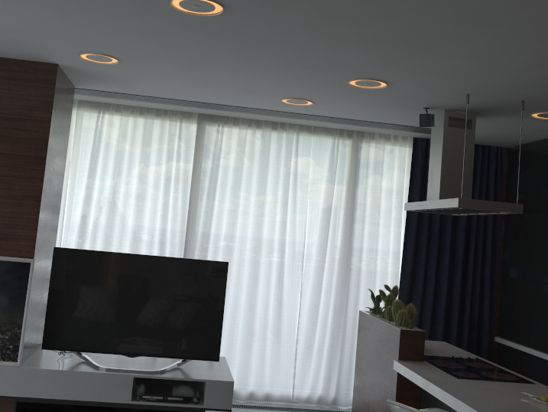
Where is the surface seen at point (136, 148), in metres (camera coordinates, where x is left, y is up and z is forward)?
(1.27, 0.53, 6.18)

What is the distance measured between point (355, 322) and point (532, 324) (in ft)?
5.01

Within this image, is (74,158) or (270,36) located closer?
(270,36)

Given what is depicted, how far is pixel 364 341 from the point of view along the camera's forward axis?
17.7ft

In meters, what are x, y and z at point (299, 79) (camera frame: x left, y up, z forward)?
(-0.17, 0.84, 4.45)

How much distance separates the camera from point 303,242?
632 cm

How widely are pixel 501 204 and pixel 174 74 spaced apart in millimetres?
2361

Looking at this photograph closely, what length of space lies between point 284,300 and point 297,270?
11.8 inches

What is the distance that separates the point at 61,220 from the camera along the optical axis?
6.03 meters

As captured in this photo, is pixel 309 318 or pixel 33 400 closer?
pixel 33 400

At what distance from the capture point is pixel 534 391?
3985 millimetres

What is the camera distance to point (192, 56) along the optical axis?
4080mm

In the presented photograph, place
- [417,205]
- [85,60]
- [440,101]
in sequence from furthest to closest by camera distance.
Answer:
[417,205] → [440,101] → [85,60]

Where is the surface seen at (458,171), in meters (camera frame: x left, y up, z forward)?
(-1.36, 0.25, 5.01)

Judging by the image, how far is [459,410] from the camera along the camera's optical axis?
355 cm

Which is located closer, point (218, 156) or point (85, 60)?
point (85, 60)

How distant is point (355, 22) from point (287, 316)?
3658 mm

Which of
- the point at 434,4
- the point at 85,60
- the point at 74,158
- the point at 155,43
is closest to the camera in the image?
the point at 434,4

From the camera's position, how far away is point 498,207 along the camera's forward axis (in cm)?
444

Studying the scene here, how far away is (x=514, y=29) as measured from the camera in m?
3.08

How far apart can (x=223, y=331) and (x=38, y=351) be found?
1744 millimetres

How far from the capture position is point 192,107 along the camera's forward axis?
5.83 metres

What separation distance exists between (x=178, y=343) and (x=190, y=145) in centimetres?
207
